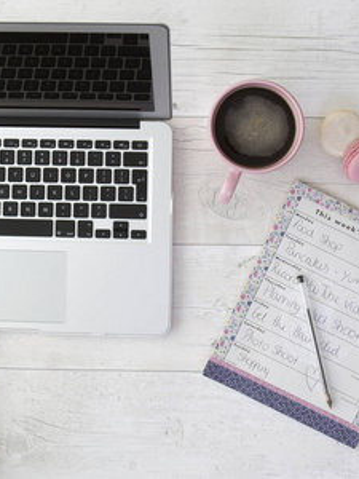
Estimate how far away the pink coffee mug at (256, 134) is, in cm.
66.5
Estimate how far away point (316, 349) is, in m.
0.717
